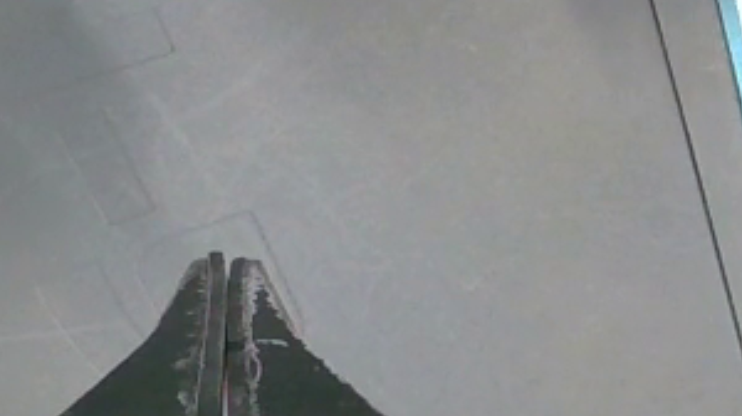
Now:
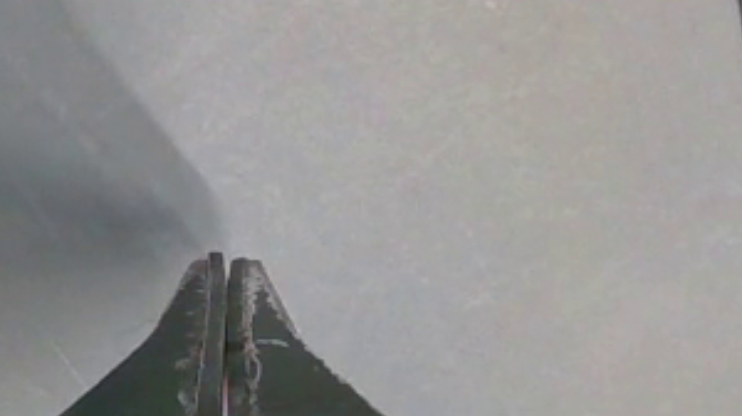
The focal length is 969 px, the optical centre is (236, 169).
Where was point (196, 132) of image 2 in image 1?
[258, 133]
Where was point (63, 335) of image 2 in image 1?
[153, 287]
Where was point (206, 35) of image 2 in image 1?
[267, 61]
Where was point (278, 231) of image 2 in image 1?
[316, 215]
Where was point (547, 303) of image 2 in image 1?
[529, 292]
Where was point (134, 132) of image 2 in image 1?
[213, 130]
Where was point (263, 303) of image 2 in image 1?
on the gripper
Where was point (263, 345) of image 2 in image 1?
on the gripper
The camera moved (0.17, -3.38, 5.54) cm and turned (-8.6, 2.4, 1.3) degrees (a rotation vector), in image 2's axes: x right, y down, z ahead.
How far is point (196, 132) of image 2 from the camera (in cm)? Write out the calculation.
Match in image 1: (258, 133)
Lens distortion: small
With the camera's turn undone = (258, 133) rotated by (8.6, -2.4, -1.3) degrees = (215, -15)
Disparity in y = -15 - 132 = -147 px
Pixels from centre = -15 - 169 = -184 px
Depth = (focal length * move down - pixels from centre * move ahead) / disparity = (969 * (-3.38) - (-184) * 5.54) / (-147) = (-3275.22 - (-1019.36)) / (-147) = -2255.86 / (-147) = 15.3 cm
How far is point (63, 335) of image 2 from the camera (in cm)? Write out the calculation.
Match in image 1: (153, 287)
Lens distortion: small
With the camera's turn undone = (153, 287) rotated by (8.6, -2.4, -1.3) degrees = (114, 143)
Disparity in y = 143 - 335 = -192 px
Pixels from centre = 143 - 169 = -26 px
Depth = (focal length * move down - pixels from centre * move ahead) / disparity = (969 * (-3.38) - (-26) * 5.54) / (-192) = (-3275.22 - (-144.04)) / (-192) = -3131.18 / (-192) = 16.3 cm
